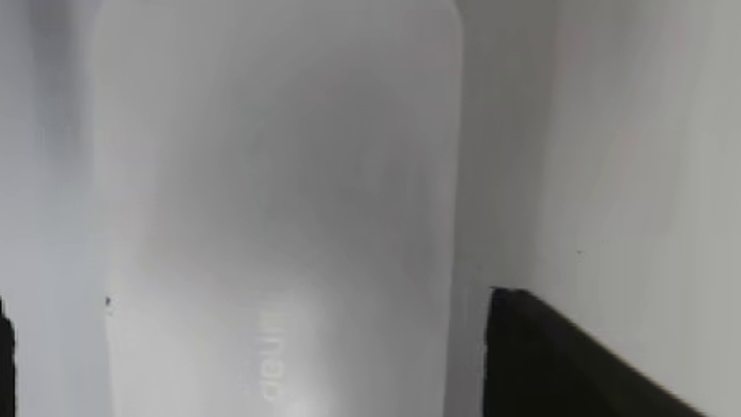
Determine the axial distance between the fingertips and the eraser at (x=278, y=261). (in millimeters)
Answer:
24
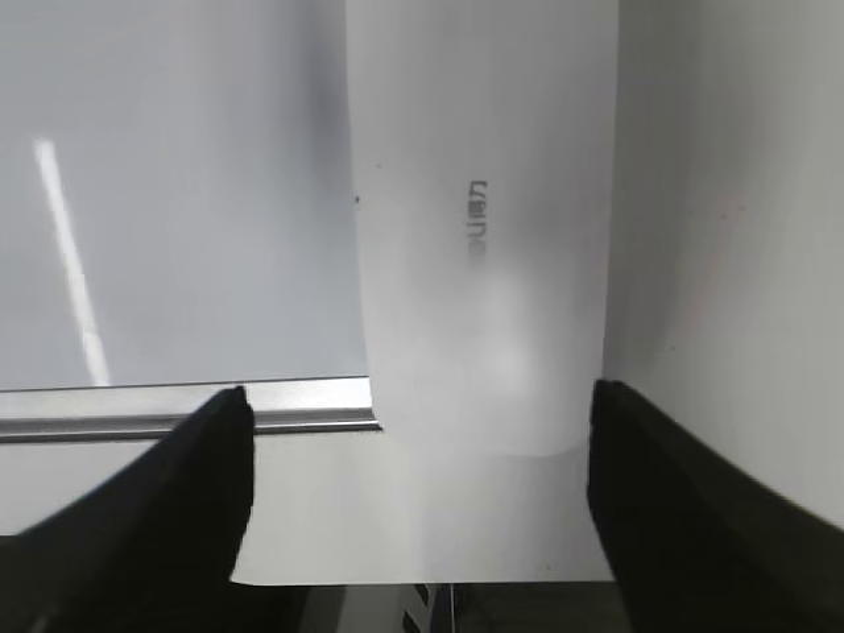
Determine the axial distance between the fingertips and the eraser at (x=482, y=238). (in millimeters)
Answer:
47
